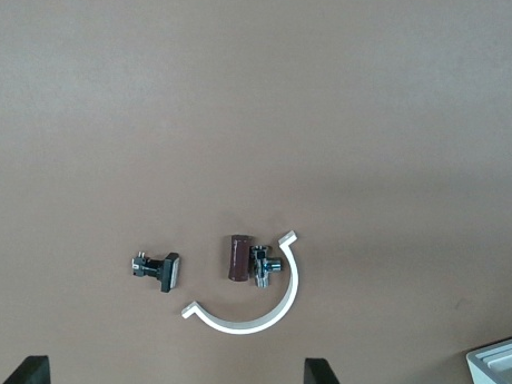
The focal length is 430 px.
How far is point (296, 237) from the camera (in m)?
0.609
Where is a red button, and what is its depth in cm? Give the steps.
Location: (236, 258)
Endpoints: (239, 281), (242, 235)
Size in pixels = sqrt((242 - 239)^2 + (281 - 235)^2) = 46 px
True size: about 6.4 cm
Distance = focal length * true size / size in pixels = 430 * 6.4 / 46 = 59.8 cm
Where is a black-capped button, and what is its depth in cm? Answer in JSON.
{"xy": [161, 271], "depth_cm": 60.2}
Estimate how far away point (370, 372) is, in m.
0.653
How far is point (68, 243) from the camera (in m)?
0.620
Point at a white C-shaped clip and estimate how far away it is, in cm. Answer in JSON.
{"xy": [274, 314], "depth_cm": 61.8}
